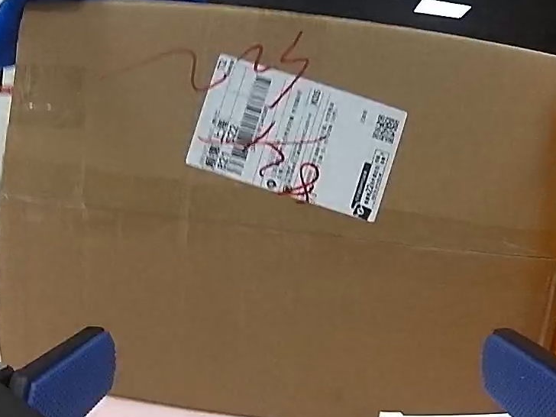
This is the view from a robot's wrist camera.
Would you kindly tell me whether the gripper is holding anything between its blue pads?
The blue pads are wide apart with a cardboard box in front of them, and nothing is clearly gripped.
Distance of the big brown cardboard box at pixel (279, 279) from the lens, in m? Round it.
0.38 m.
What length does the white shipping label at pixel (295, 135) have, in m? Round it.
0.13 m.
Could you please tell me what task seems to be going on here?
Handling a parcel
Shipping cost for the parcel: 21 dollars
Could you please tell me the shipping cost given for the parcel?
21 dollars
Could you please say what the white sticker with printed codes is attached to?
The white sticker is on the brown cardboard box.
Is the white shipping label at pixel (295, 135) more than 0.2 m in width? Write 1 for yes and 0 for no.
0
